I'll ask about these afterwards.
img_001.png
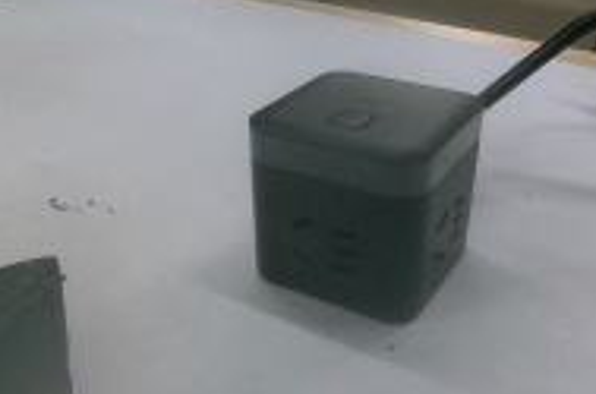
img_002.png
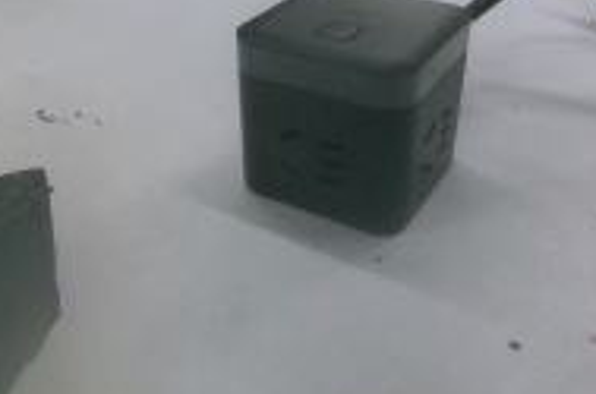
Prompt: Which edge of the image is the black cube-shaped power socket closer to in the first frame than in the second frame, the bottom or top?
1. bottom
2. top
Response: 1. bottom

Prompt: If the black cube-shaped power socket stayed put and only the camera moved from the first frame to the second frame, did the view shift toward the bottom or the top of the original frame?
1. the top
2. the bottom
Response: 2. the bottom

